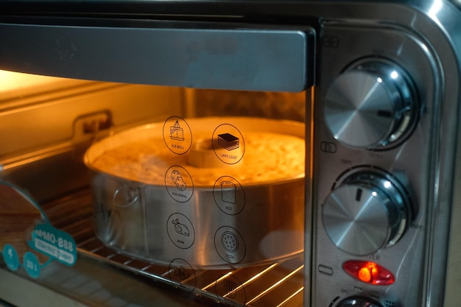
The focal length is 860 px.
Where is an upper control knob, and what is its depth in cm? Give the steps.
Location: (370, 105)
Endpoints: (328, 127), (410, 85)
Span in pixels = √((410 − 328)² + (127 − 85)²) = 92 px
Real span ≈ 4.9 cm
Depth = focal length × real span ÷ span in pixels = 860 × 4.9 ÷ 92 = 45.8 cm
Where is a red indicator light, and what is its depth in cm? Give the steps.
Location: (369, 272)
Endpoints: (342, 264), (395, 280)
Span in pixels = √((395 − 342)² + (280 − 264)²) = 55 px
Real span ≈ 3.2 cm
Depth = focal length × real span ÷ span in pixels = 860 × 3.2 ÷ 55 = 50.0 cm
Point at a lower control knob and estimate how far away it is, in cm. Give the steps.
Location: (366, 213)
Endpoints: (327, 235), (404, 191)
Span in pixels = √((404 − 327)² + (235 − 191)²) = 89 px
Real span ≈ 4.9 cm
Depth = focal length × real span ÷ span in pixels = 860 × 4.9 ÷ 89 = 47.3 cm
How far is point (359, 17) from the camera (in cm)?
47.0
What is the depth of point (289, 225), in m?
0.569
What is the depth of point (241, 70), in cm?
50.2
